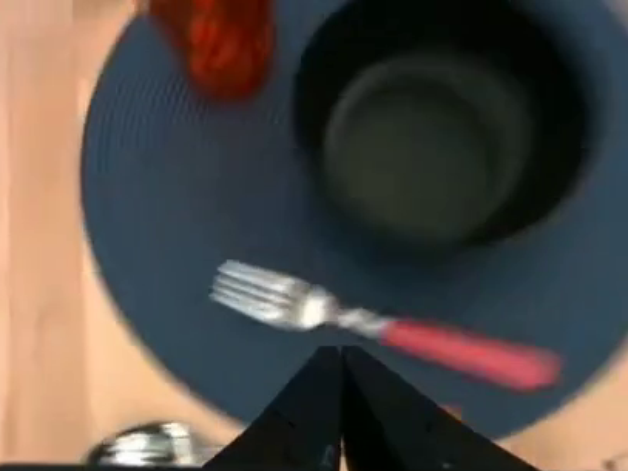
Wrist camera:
The side of the gripper that the fork near [374, 323] is on is the right.
For the fingertips to be even with the fork near [374, 323], the arm must advance 17.1 centimeters.
